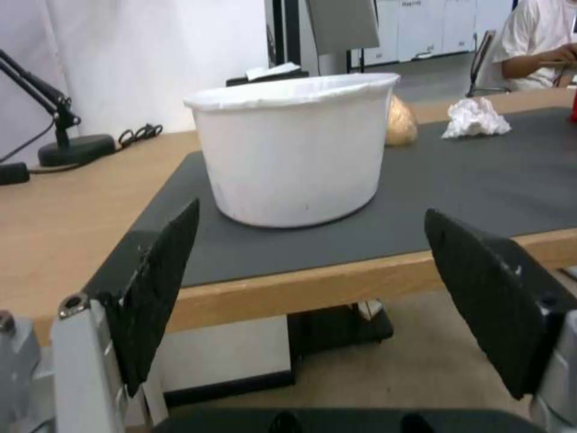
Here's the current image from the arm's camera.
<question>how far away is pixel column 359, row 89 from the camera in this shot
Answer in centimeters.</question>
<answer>23.4</answer>
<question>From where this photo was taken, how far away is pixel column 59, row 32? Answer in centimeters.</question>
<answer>73.0</answer>
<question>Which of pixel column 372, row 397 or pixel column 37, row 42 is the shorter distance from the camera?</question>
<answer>pixel column 37, row 42</answer>
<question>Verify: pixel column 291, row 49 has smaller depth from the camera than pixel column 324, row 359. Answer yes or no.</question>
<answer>yes</answer>
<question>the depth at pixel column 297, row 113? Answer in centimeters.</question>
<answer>22.6</answer>
